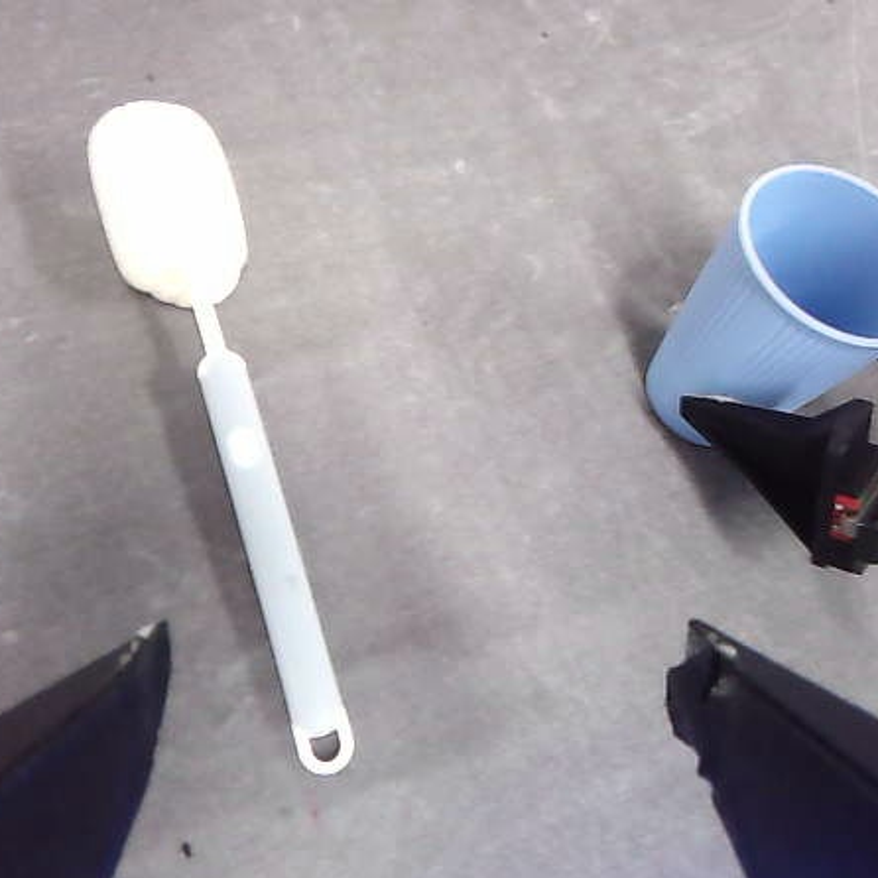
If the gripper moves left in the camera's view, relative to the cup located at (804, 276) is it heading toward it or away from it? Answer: away from it
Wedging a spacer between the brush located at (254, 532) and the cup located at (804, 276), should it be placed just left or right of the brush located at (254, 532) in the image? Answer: right
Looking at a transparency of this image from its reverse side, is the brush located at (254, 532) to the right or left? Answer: right
